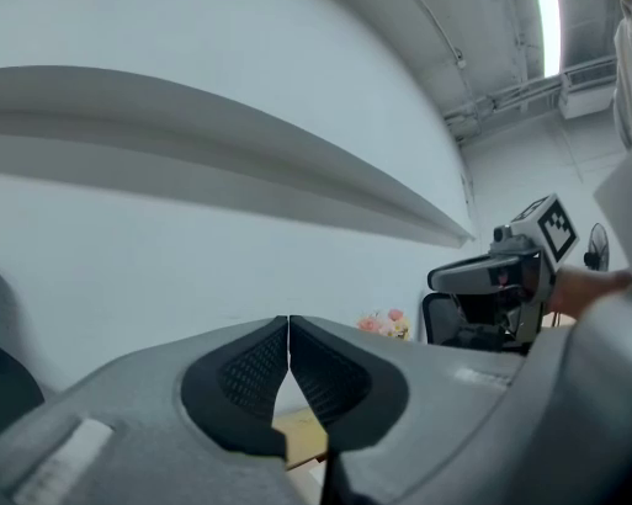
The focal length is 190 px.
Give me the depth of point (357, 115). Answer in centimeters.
48.1 centimeters.
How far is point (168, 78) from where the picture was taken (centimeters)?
16.2 centimeters.
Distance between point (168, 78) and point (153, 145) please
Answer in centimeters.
17.9 centimeters.
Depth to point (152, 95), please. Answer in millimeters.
179 millimeters.
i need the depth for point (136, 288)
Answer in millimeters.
273 millimeters.
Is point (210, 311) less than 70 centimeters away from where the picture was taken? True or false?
True.
